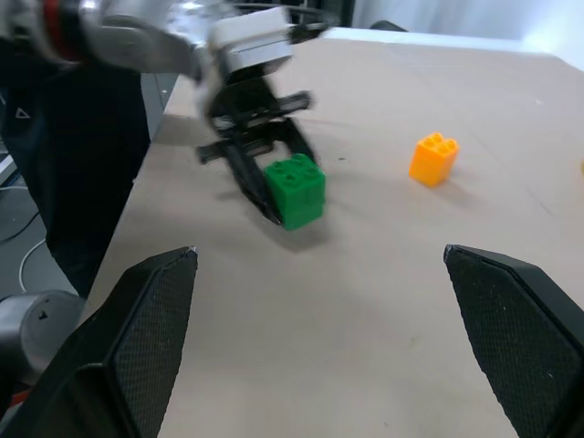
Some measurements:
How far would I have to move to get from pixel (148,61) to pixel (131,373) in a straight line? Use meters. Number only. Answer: 0.278
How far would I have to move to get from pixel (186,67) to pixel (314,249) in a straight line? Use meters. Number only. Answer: 0.170
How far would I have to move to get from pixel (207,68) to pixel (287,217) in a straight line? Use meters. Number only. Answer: 0.120
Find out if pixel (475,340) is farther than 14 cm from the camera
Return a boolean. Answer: False
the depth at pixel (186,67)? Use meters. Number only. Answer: 0.275
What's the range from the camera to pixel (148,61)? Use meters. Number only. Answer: 0.281
